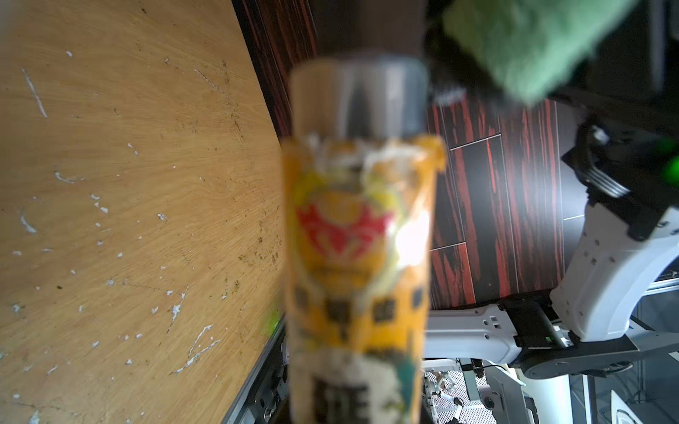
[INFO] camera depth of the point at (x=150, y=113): 10.0in
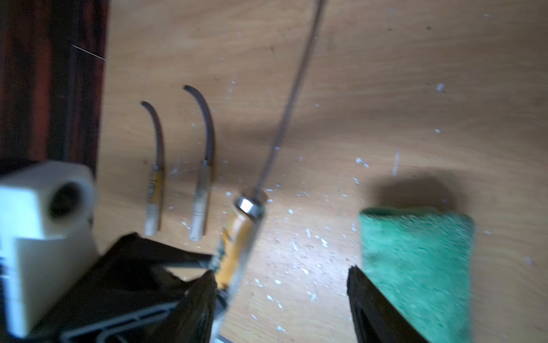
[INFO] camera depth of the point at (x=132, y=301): 4.6in
